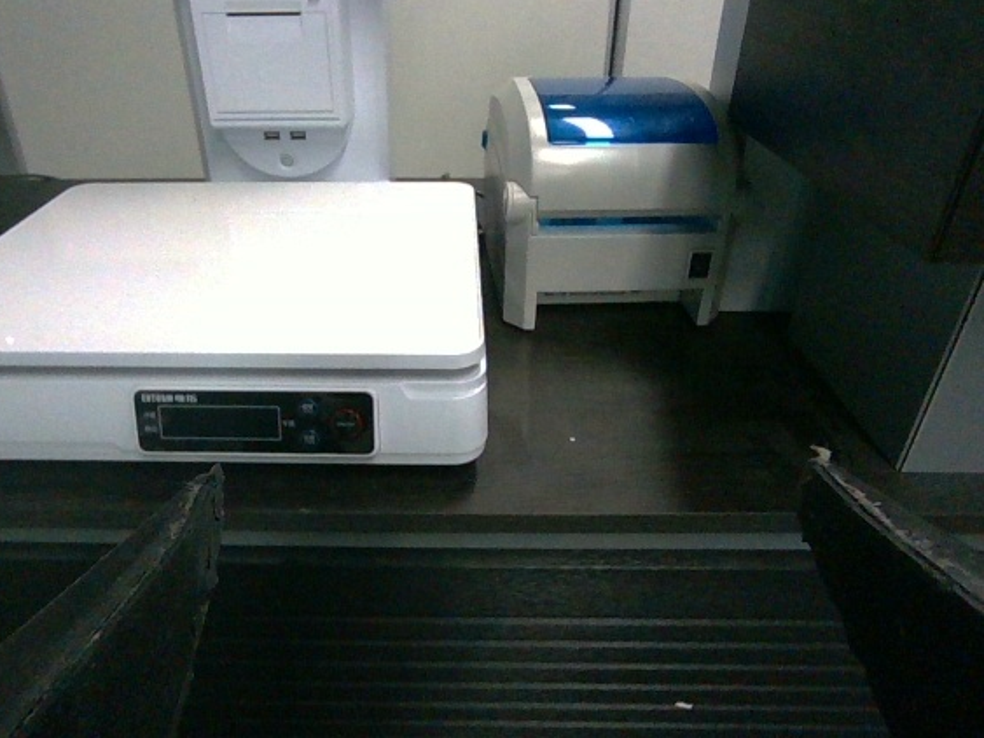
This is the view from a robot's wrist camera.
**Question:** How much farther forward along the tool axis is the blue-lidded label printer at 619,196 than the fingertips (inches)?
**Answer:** That'd be 16.3 inches.

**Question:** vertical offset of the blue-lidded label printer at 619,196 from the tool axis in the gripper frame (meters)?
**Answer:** The gripper should go 0.098 meters down.

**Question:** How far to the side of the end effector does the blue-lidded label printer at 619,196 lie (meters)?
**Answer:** 0.113 meters to the right, roughly.

